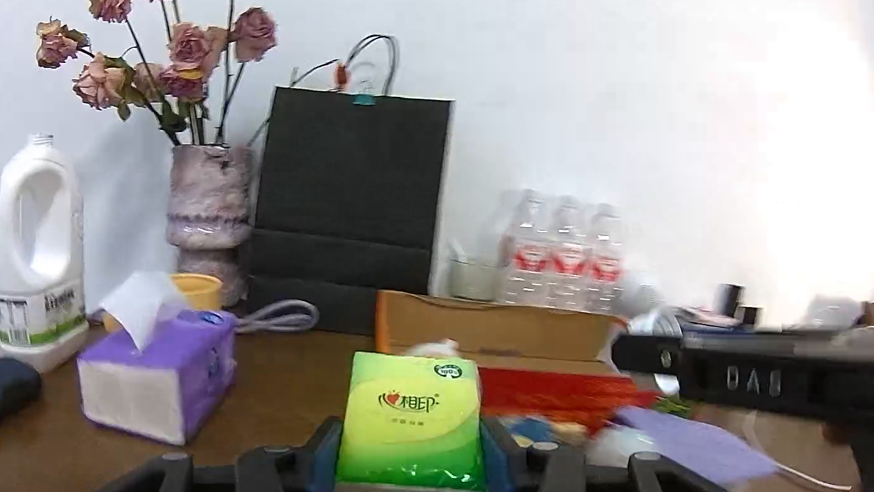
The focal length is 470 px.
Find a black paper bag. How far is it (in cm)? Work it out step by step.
Position in the image: (353, 206)
Endpoints: (257, 199), (438, 222)
Apparent span = sqrt((438 - 257)**2 + (222 - 199)**2) = 182 px
Actual span ~ 24.6 cm
Distance = focal length * actual span / apparent span = 470 * 24.6 / 182 = 63.5 cm
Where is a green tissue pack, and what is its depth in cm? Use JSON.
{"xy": [413, 416], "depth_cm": 14.6}
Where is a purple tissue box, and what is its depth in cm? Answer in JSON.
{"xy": [164, 382], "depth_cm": 30.5}
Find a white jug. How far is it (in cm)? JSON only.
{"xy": [42, 250], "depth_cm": 37.9}
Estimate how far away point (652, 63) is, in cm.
64.1
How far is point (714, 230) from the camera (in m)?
0.715
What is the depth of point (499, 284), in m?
0.705
